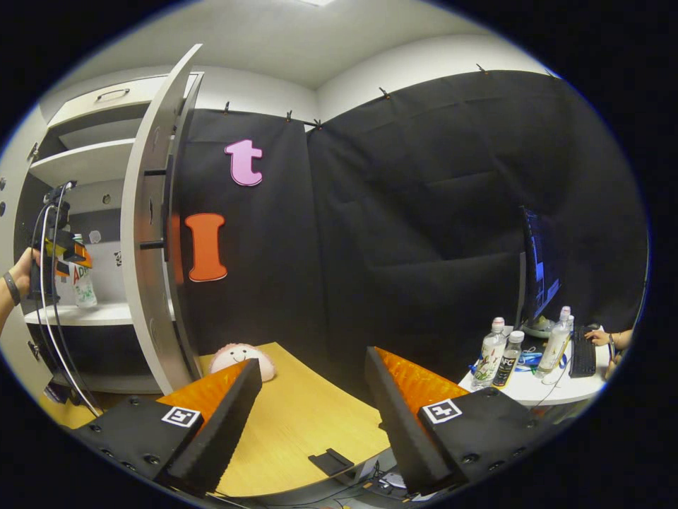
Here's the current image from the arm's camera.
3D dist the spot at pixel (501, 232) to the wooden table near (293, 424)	37.5 inches
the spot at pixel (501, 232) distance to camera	25.5 inches
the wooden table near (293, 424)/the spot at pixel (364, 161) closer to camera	The wooden table near (293, 424)
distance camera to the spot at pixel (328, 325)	44.9 inches
